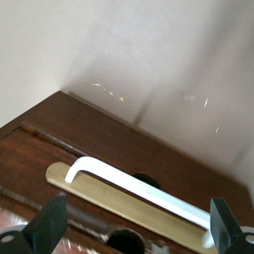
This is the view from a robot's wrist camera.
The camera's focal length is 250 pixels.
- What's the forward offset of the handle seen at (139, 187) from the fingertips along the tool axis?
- 67 mm in the pointing direction.
